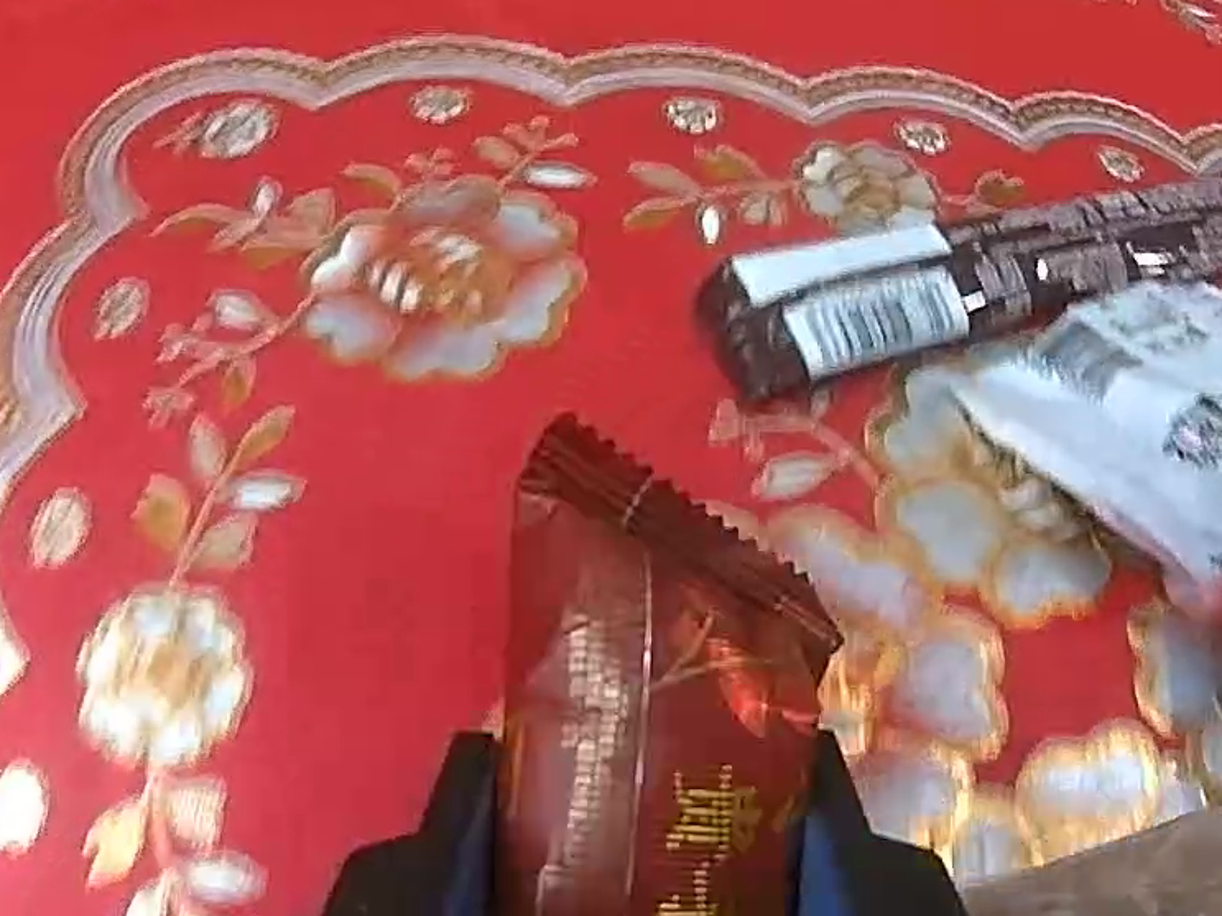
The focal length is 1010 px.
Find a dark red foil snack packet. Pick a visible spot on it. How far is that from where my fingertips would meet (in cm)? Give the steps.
Where the fingertips would meet: at (633, 762), depth ≈ 13.1 cm
Dark red foil snack packet: at (666, 656), depth ≈ 10.6 cm
Forward = object depth - fingertip depth = 10.6 - 13.1 = -2.5 cm
Right of the fingertips ≈ 0.4 cm
Down from the fingertips ≈ -1.8 cm
Total distance = √(forward² + right² + down²) = √((-2.5)² + 0.4² + (-1.8)²) = 3.1 cm
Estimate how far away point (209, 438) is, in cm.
15.2
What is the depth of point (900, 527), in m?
0.155
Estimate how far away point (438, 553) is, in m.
0.146
